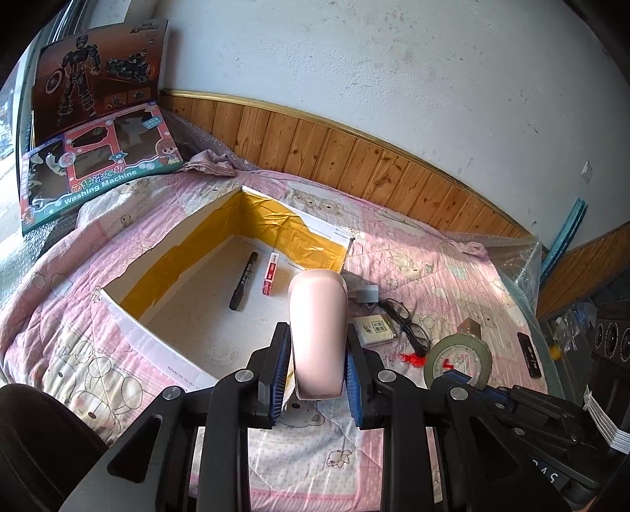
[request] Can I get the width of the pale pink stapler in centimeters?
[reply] 2.2 centimeters
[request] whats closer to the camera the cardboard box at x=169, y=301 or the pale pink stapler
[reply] The pale pink stapler
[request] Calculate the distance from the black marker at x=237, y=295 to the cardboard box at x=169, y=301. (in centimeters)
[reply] 11.4 centimeters
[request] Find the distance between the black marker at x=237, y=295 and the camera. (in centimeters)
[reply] 37.5 centimeters
